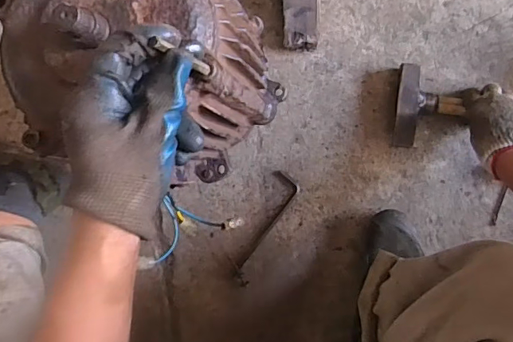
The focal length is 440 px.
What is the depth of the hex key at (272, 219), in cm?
67.2
